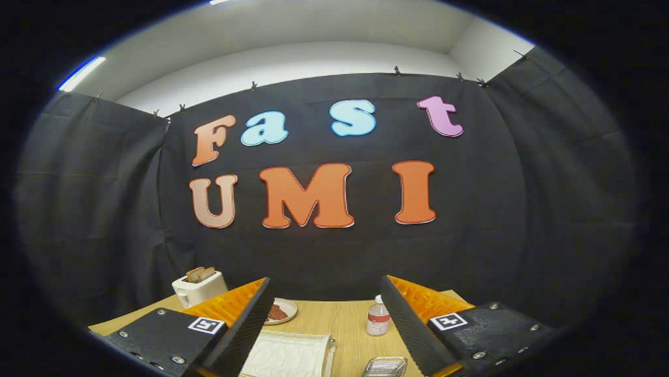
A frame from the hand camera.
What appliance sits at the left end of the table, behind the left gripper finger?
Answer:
It is a white toaster.
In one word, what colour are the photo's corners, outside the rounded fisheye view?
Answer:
Black
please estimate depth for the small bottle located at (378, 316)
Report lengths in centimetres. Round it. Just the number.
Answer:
40
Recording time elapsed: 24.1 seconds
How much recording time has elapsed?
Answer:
The elapsed recording time is 24.1 seconds.
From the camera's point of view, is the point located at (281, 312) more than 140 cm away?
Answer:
no
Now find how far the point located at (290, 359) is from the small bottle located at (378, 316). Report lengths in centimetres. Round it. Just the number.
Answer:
25
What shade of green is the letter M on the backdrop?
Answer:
The letter M is not green; it is orange.
